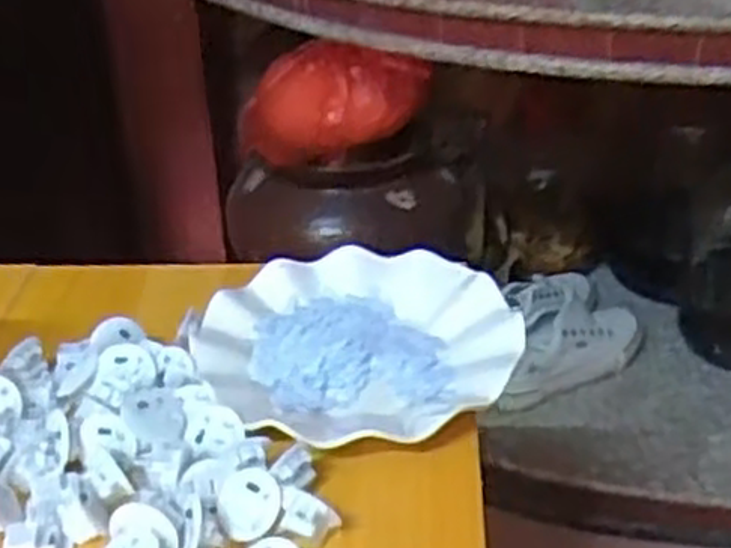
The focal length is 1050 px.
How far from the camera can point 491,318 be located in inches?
24.38

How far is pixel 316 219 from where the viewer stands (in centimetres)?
123.4

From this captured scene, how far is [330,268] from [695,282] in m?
0.802

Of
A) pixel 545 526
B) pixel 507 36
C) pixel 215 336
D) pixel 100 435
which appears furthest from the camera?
pixel 545 526

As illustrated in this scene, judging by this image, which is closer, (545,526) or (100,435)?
(100,435)

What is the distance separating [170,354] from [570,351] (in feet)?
2.584

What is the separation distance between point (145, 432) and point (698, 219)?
3.540 ft

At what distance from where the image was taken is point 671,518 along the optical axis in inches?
45.48

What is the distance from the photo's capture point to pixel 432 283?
0.657m

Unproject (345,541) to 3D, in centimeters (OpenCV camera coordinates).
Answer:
(-1.0, 12.5, 49.9)

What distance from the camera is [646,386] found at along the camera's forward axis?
1.292m

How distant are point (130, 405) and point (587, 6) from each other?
22.07 inches

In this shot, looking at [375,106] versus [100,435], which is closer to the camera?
[100,435]

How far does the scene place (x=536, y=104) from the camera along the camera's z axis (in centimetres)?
126.7

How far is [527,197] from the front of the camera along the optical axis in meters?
1.410

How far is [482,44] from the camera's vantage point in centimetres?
95.5

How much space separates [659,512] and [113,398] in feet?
2.536

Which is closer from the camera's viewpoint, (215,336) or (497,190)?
(215,336)

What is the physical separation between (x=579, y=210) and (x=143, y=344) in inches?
37.11

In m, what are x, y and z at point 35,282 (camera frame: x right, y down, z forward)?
(-0.223, 0.005, 0.710)

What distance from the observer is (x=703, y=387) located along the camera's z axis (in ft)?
4.237

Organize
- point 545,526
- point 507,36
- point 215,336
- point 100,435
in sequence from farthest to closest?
point 545,526, point 507,36, point 215,336, point 100,435

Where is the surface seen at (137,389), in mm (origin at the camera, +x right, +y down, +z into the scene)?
(-121, 61, 560)
